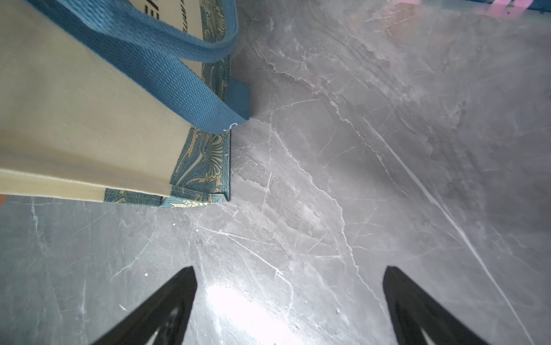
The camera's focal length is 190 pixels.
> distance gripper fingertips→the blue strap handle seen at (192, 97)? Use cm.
Approximately 14.0 cm.
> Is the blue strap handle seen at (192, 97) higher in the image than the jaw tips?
Yes.
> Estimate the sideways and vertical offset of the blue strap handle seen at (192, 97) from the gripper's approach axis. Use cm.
Left: 7.5 cm, up: 6.6 cm.
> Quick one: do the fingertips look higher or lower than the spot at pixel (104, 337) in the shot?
Higher.
